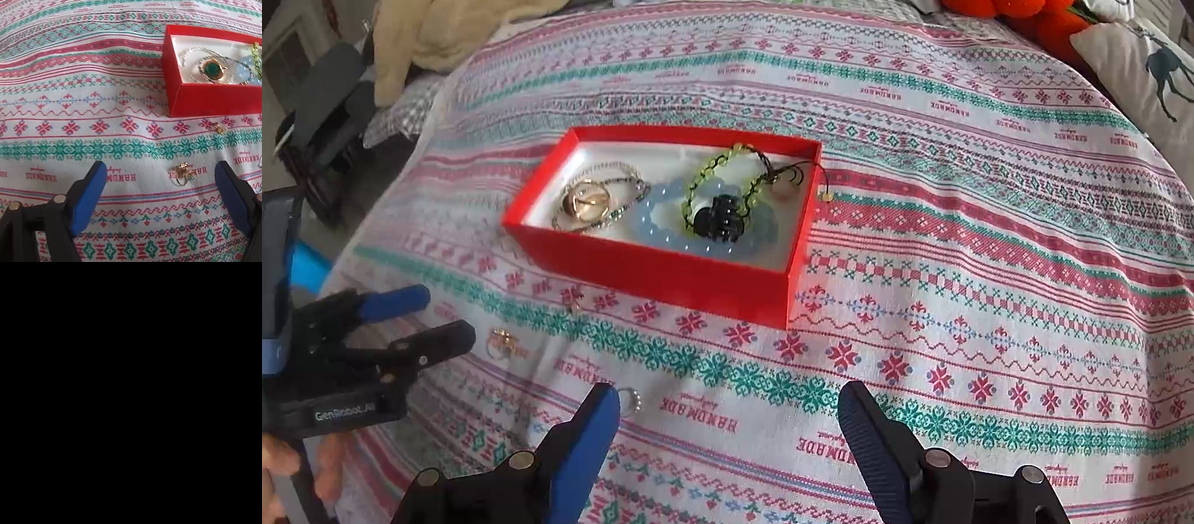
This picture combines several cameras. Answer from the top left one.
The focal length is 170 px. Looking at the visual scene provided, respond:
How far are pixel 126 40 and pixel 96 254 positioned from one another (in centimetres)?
24.8

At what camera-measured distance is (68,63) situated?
195 mm

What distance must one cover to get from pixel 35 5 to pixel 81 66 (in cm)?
29.2

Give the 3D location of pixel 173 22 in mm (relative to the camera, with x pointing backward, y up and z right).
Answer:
(-226, 171, 61)

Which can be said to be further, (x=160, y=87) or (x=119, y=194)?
(x=160, y=87)

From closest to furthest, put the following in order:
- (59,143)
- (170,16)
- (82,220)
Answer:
(82,220), (59,143), (170,16)

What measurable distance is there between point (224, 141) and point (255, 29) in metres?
0.308

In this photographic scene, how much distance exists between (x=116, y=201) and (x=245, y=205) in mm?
105

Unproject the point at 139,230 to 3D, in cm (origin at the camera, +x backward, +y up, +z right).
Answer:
(-12.9, -8.4, 0.4)

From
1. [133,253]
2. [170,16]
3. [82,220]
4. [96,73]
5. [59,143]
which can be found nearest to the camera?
[82,220]

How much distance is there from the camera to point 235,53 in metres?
0.171

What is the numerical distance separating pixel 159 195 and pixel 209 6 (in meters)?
0.372

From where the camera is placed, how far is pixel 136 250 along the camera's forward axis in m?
0.123

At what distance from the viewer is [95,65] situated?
19.6 centimetres

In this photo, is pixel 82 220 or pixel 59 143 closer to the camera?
pixel 82 220

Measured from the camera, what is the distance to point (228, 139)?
6.35 inches

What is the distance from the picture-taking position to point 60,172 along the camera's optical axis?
0.471ft

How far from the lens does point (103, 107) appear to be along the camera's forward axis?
0.172 m

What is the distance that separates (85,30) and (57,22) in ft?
0.213

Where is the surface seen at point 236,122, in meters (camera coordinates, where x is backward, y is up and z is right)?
(-0.171, 0.008, 0.120)

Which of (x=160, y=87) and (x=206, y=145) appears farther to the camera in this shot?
(x=160, y=87)

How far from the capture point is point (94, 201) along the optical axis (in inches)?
3.65

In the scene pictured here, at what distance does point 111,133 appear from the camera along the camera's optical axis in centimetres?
15.9
